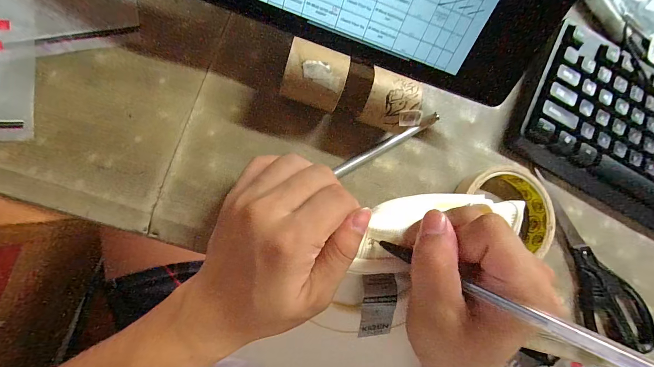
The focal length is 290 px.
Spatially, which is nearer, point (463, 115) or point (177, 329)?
point (177, 329)

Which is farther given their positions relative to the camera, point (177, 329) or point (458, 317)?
point (177, 329)

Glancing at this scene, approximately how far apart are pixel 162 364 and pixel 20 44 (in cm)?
24.1

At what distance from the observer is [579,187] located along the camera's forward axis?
0.944 feet

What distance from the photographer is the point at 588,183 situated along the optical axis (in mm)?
283

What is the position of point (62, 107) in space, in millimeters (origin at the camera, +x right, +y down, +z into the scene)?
(-187, -53, 207)

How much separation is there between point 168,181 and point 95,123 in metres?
0.064

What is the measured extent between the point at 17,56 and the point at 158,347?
22.5 centimetres

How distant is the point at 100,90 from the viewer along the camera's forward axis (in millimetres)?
213

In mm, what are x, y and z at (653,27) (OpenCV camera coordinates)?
(323, -155, 291)

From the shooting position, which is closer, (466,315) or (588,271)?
(466,315)

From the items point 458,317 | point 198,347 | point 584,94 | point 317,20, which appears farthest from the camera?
point 584,94

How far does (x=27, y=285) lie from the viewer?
1.902 ft

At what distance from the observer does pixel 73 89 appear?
20.9cm

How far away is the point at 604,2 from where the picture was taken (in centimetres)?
29.8

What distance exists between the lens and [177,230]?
8.59 inches

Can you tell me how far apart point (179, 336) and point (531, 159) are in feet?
1.044

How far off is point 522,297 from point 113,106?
0.909ft

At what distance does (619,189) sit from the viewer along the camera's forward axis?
0.945ft

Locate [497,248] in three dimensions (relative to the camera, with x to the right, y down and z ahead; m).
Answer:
(0.079, 0.030, 0.136)

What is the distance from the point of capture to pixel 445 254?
14.2cm

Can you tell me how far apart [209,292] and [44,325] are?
745 millimetres

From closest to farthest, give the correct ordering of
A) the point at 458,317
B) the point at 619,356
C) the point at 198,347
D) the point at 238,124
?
1. the point at 619,356
2. the point at 458,317
3. the point at 198,347
4. the point at 238,124
